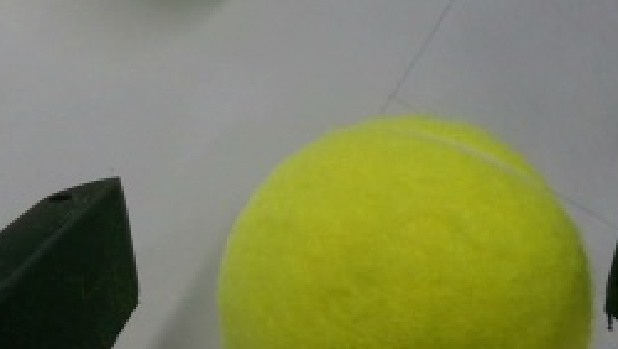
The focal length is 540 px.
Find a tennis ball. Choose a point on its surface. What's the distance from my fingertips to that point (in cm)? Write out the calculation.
Where the fingertips would meet: at (361, 226), depth ≈ 10.8 cm
Tennis ball: at (406, 273), depth ≈ 7.0 cm
Ahead = object depth - fingertip depth = 7.0 - 10.8 = -3.8 cm
Right of the fingertips ≈ 0.4 cm
Down from the fingertips ≈ 0.8 cm
Straight-line distance = √(ahead² + right² + down²) = √((-3.8)² + 0.4² + 0.8²) = 3.9 cm
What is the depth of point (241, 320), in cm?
8.1
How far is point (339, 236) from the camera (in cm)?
7.3
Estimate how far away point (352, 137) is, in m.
0.084
